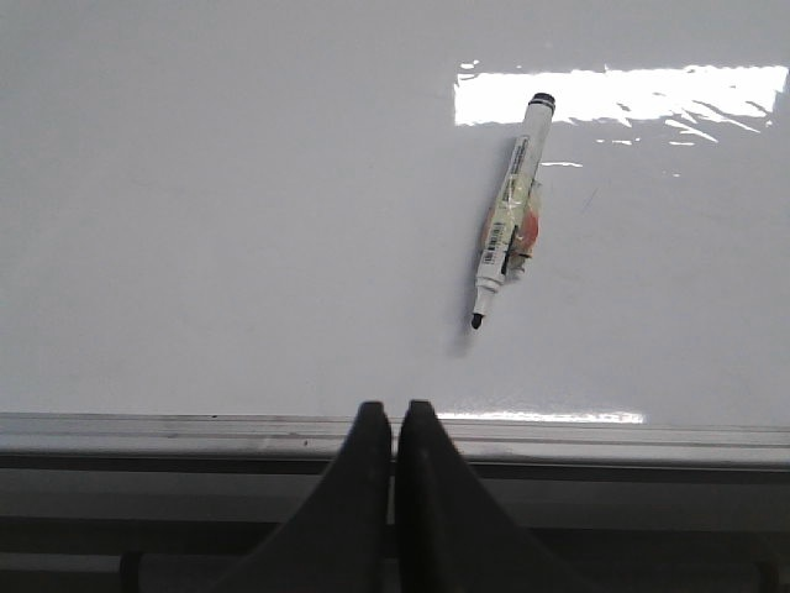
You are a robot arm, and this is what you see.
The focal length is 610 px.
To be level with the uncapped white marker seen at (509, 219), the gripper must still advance 210 mm.
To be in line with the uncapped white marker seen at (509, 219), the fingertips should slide 63 mm to the right.
